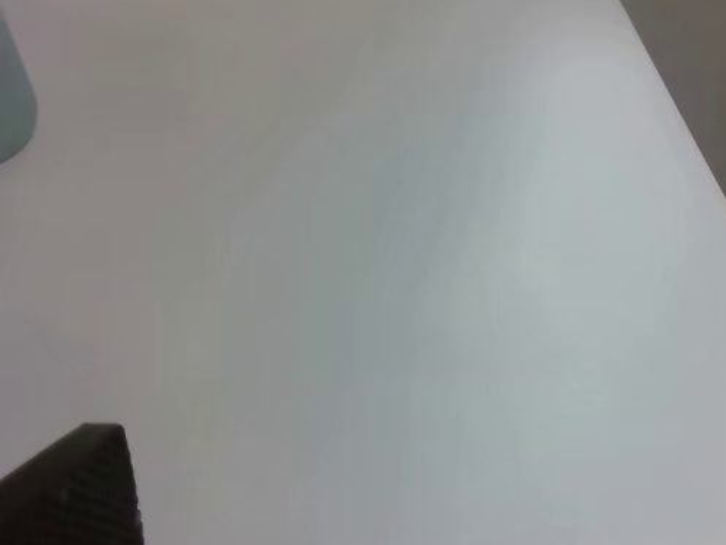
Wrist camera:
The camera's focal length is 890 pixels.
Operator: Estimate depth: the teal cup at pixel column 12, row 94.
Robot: 0.443 meters
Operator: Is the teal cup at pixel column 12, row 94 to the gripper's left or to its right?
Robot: left
